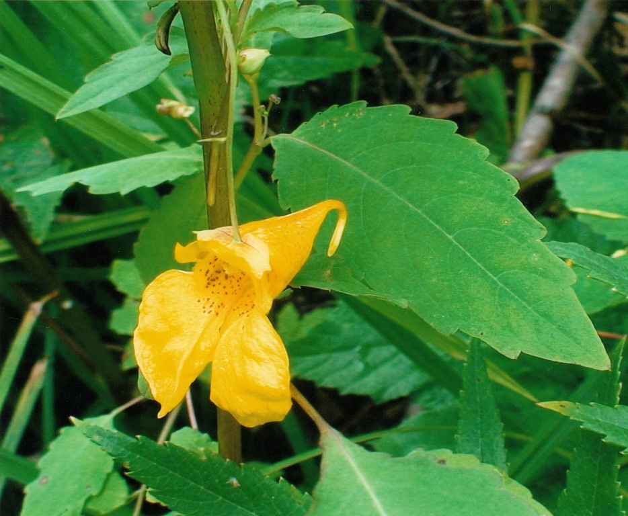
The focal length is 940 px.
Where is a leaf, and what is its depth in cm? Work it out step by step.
Location: (439, 228)
Opposite edges: (304, 123), (608, 365)
Size in the image = sqrt((608 - 304)^2 + (365 - 123)^2) = 389 px
True size ≈ 5.0 cm
Distance = focal length * true size / size in the image = 940 * 5.0 / 389 = 12.1 cm
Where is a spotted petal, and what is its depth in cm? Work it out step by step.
Location: (251, 371)
Opposite edges: (247, 313), (256, 424)
Size in the image = sqrt((256 - 247)^2 + (424 - 313)^2) = 111 px
True size ≈ 1.3 cm
Distance = focal length * true size / size in the image = 940 * 1.3 / 111 = 11.0 cm
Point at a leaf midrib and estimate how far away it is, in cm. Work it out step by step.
Location: (429, 221)
Opposite edges: (282, 134), (572, 340)
Size in the image = sqrt((572 - 282)^2 + (340 - 134)^2) = 356 px
True size ≈ 4.8 cm
Distance = focal length * true size / size in the image = 940 * 4.8 / 356 = 12.7 cm
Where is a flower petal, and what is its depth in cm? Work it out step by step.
Location: (175, 335)
Opposite edges: (164, 414), (183, 272)
Size in the image = sqrt((183 - 164)^2 + (414 - 272)^2) = 143 px
True size ≈ 1.7 cm
Distance = focal length * true size / size in the image = 940 * 1.7 / 143 = 11.2 cm
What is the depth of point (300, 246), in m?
0.116
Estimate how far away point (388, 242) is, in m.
0.122
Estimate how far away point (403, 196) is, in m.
0.124
